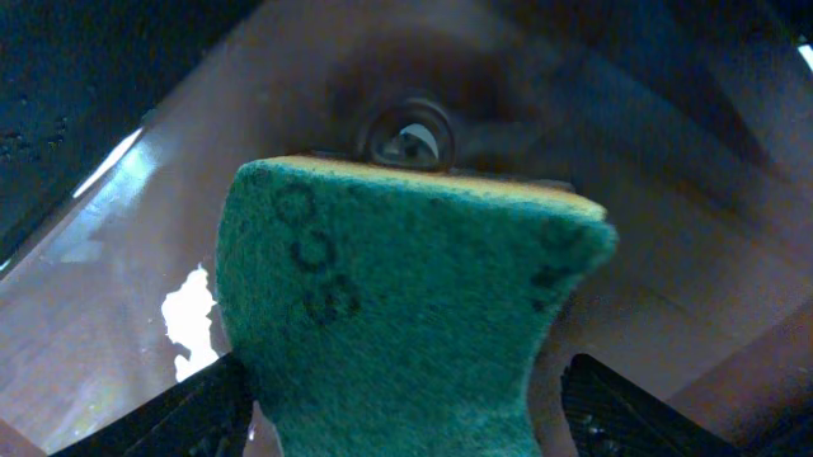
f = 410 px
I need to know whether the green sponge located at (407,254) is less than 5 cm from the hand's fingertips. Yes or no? yes
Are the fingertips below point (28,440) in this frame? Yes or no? no
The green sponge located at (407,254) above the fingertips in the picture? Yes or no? yes
